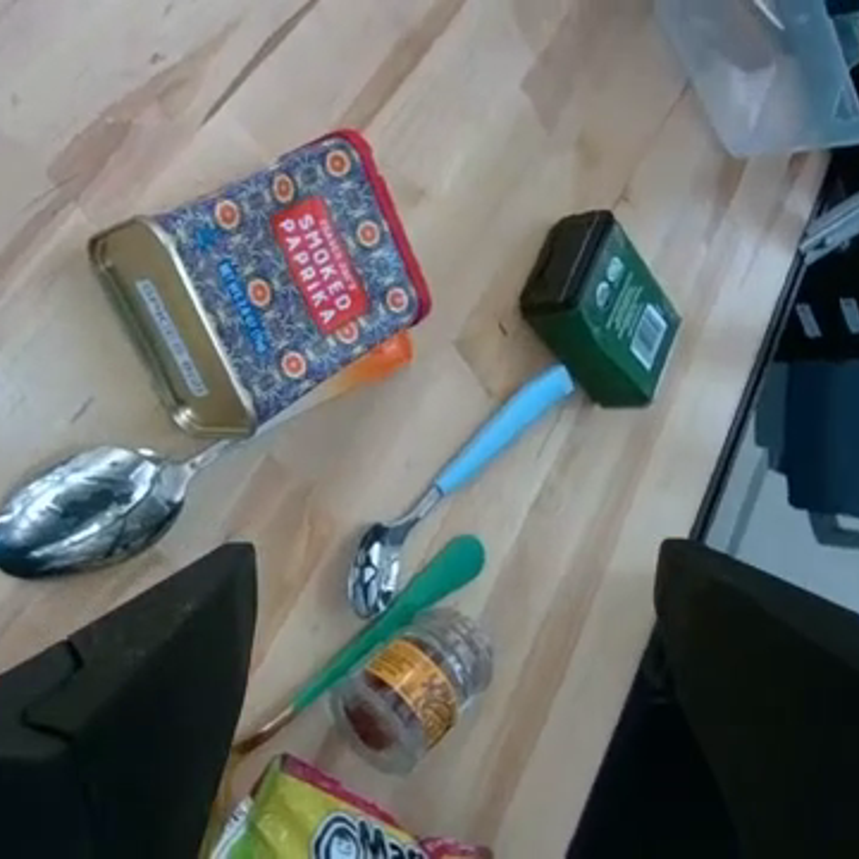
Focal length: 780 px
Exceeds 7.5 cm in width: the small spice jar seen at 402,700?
No
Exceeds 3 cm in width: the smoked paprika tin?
Yes
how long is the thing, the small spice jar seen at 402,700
Approx. 6.3 cm
